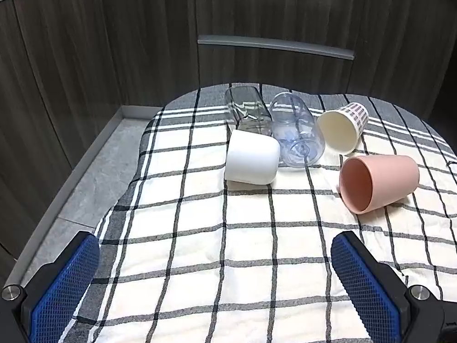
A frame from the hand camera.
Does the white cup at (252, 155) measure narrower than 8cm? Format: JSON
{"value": true}
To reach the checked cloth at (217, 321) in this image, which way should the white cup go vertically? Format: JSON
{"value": "down"}
